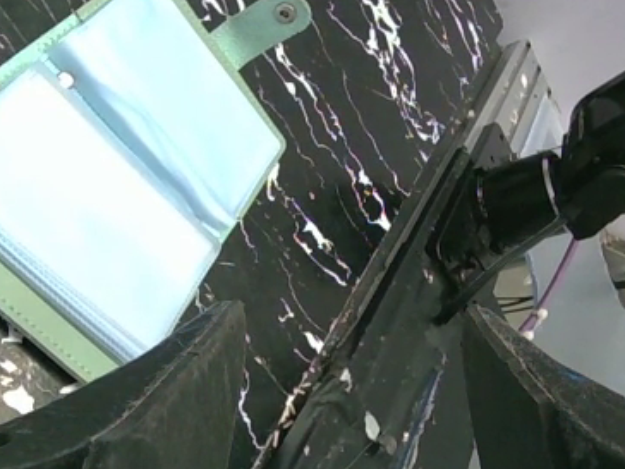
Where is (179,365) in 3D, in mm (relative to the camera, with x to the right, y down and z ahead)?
(-20, 20, 104)

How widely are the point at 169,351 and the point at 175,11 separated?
0.694 ft

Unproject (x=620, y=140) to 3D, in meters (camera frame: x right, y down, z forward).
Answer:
(0.189, -0.058, 0.399)

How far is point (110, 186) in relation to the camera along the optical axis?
0.244m

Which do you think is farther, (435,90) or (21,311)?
(435,90)

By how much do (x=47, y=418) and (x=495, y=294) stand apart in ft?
1.537

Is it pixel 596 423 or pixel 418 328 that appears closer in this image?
pixel 596 423

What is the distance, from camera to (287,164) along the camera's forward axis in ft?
1.125

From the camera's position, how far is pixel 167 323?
0.806ft

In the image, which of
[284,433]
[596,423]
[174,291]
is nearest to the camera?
[596,423]

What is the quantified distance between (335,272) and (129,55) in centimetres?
14.9

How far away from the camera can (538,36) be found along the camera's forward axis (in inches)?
27.73

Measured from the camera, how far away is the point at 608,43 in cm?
68.2

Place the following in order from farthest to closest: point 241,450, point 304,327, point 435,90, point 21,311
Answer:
point 435,90, point 304,327, point 241,450, point 21,311

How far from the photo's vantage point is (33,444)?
2.89 inches

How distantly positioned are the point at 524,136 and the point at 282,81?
13.88 inches

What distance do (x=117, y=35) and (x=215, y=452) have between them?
0.191 meters

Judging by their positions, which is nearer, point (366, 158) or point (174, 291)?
point (174, 291)

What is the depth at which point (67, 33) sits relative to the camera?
0.815 ft

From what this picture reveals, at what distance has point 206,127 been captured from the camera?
28.7 centimetres

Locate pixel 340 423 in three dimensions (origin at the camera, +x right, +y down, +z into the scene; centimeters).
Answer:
(1.4, 9.2, 32.8)

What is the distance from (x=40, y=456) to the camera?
0.068m

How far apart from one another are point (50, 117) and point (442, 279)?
28.1cm
